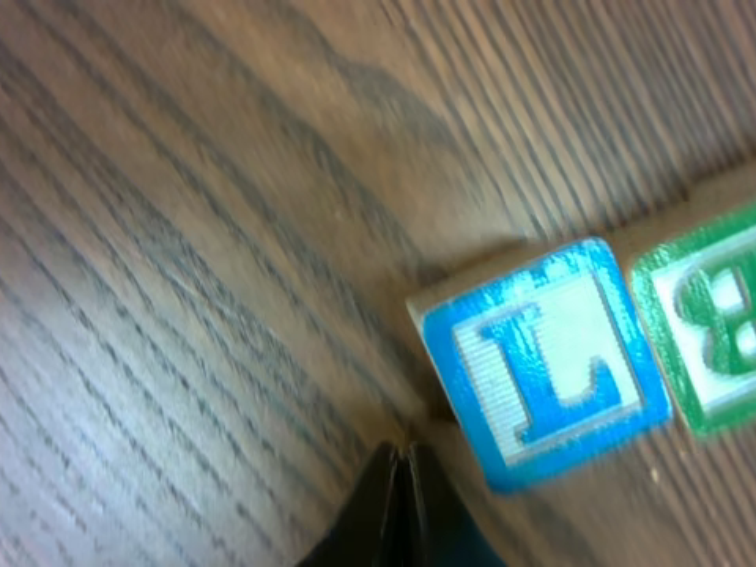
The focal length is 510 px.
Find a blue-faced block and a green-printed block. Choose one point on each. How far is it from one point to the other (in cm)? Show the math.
Blue-faced block: at (536, 340), depth ≈ 7.3 cm
Green-printed block: at (745, 312), depth ≈ 7.5 cm
Gap across the image ≈ 3.2 cm
Depth gap = 7.5 − 7.3 = 0.2 cm
Distance = √(gap across the image² + depth gap²) = √(3.2² + 0.2²) = 3.2 cm
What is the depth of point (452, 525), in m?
0.063
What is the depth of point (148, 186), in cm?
10.0
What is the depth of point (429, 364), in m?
0.104
